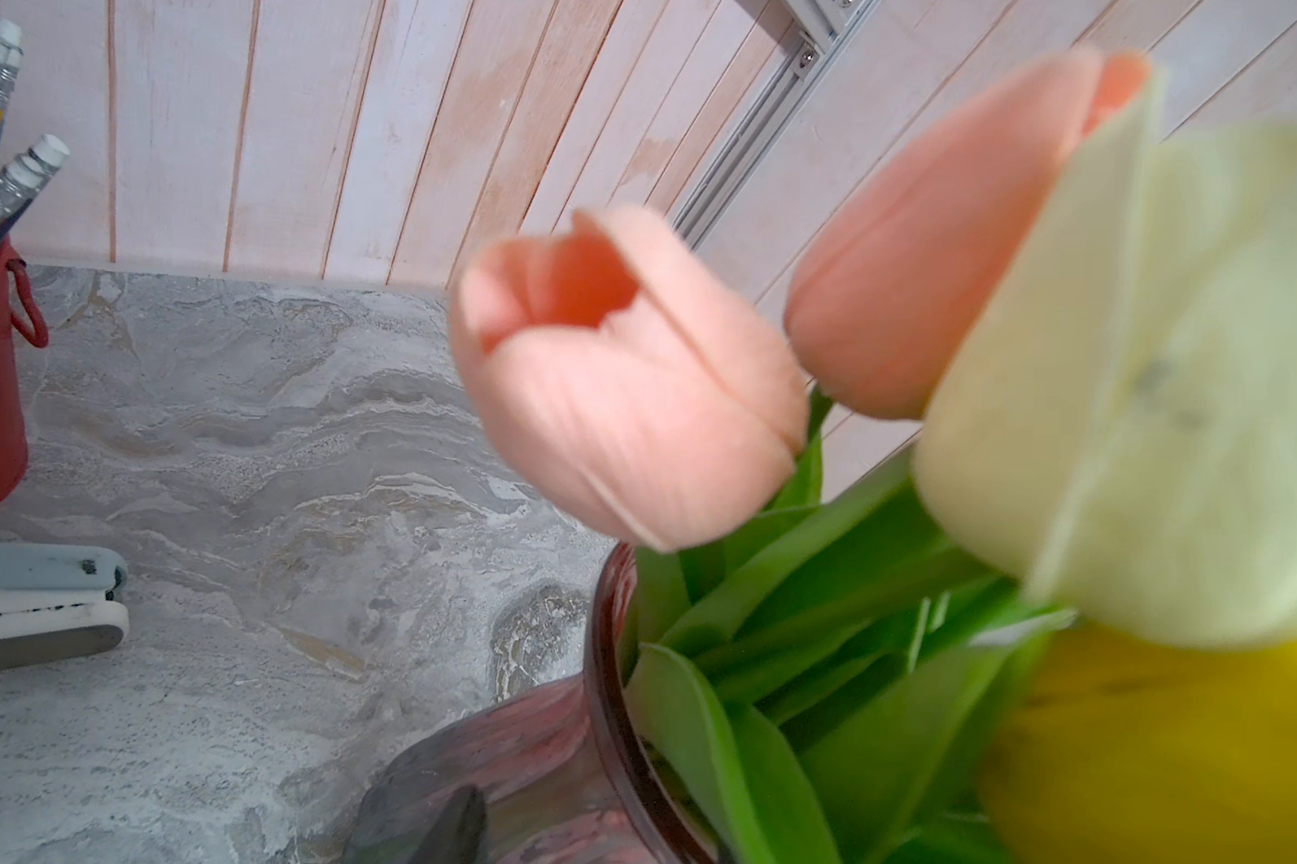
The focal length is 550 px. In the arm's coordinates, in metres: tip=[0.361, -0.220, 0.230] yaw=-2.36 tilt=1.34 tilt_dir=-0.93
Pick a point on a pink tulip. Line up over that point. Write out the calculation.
Pink tulip: at (630, 377)
Spot straight below the gripper: (603, 801)
Gap right in the picture ≈ -0.035 m, after correcting for the viewing angle (in raw pixels, the point is right of the landing spot)
Gap up in the picture ≈ 0.013 m
Picture right, in the arm's axes = (cos(yaw), sin(yaw)) = (cos(-2.36), sin(-2.36)) = (-0.710, -0.704)
Picture up, in the arm's axes = (-sin(yaw), cos(yaw)) = (0.704, -0.710)
Move = gap right × picture right + gap up × picture up = -0.035 × (-0.710, -0.704) + 0.013 × (0.704, -0.710) = (0.034, 0.015) m
Target = tip + move = (0.361, -0.220) + (0.034, 0.015) = (0.395, -0.205) m
Distance to move = √(0.034² + 0.015²) = 0.037 m
Lined up before the move (within 0.02 m)? 0.037 ≥ 0.02, so no
